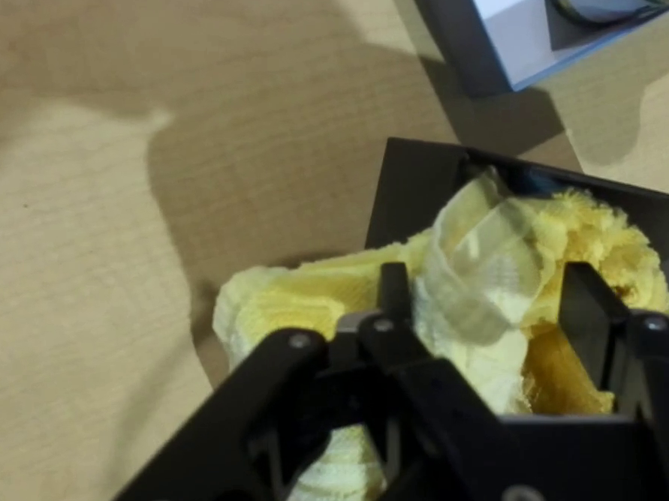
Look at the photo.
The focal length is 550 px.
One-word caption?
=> Unpacking
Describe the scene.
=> A black gripper is over a bunched yellow cloth with a pale band around it, partly lying in a black box. The box sits on a light wood-grain surface. Part of another box with a bluish edge shows at the top right.
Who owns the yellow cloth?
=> The photo can't tell me who owns it.
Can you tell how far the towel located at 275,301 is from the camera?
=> Approximately 171 mm.
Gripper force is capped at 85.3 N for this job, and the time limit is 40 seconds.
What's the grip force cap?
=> 85.3 N
